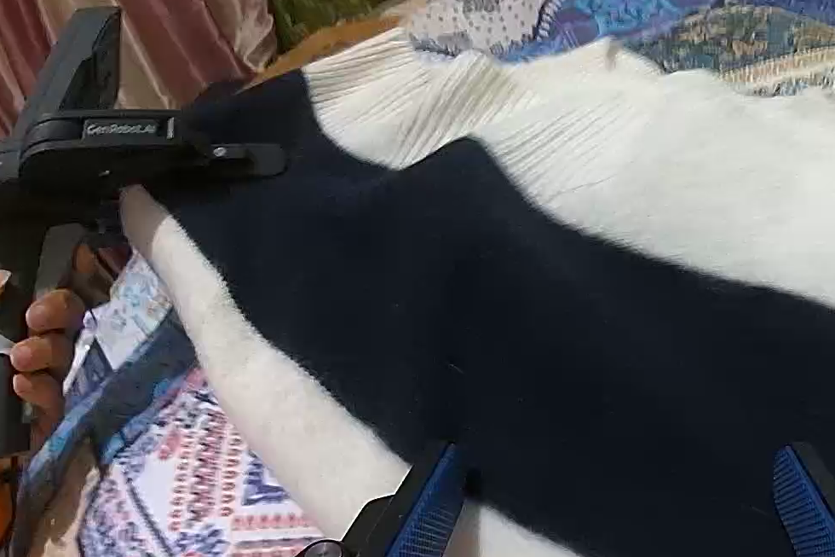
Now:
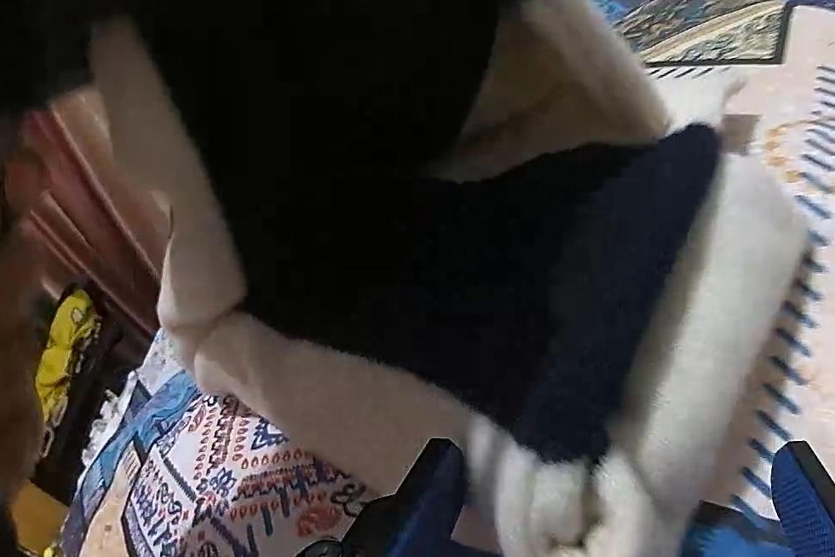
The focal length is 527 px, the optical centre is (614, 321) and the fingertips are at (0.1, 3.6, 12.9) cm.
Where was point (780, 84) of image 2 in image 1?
out of view
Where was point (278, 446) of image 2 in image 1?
[279, 505]
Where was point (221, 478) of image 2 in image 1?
[206, 537]
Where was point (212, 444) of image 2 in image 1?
[192, 486]
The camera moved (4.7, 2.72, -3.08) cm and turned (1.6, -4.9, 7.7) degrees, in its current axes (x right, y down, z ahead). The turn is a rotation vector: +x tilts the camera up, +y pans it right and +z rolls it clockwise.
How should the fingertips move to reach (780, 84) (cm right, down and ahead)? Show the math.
Same point in image 1: out of view, so can't triangulate
Depth by eye ≈ 22.7 cm
Right of the camera ≈ 8.0 cm
Down from the camera ≈ -11.4 cm
From the fingertips = (right, down, depth) − fingertips = (8.0, -11.4, 22.7) − (0.1, 3.6, 12.9) = (7.9, -15.0, 9.8) cm
Would the fingertips close on that exact spot? no
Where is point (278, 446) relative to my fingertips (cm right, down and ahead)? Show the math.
Same point in image 1: (279, 505)
Lens distortion: too large to triangulate
Depth by eye ≈ 17.5 cm
Right of the camera ≈ -13.4 cm
Down from the camera ≈ 5.0 cm
From the fingertips = (right, down, depth) − fingertips = (-13.4, 5.0, 17.5) − (0.1, 3.6, 12.9) = (-13.5, 1.4, 4.6) cm
Would the fingertips close on that exact spot? no
